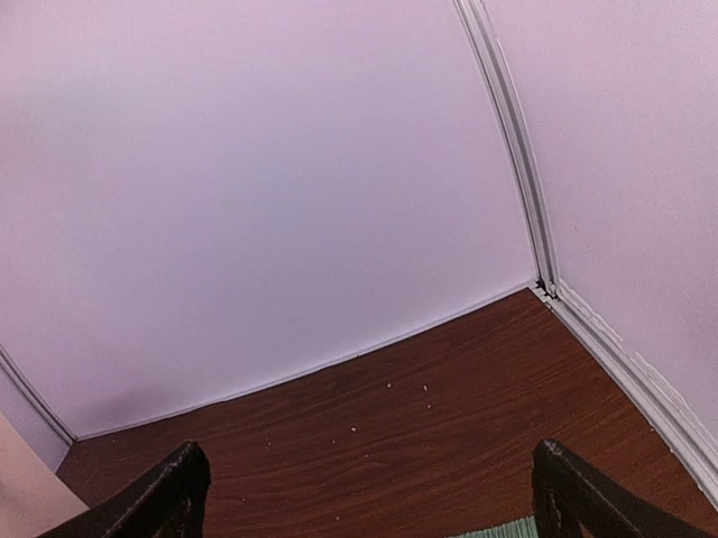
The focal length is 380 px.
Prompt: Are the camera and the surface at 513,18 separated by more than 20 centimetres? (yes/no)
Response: yes

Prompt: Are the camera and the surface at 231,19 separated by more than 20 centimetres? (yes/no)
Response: yes

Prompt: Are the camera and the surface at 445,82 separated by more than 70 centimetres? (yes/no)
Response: no

